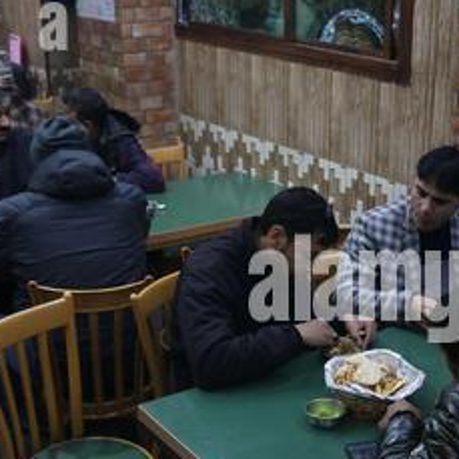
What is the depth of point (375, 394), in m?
2.48
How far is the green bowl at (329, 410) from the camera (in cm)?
242.6
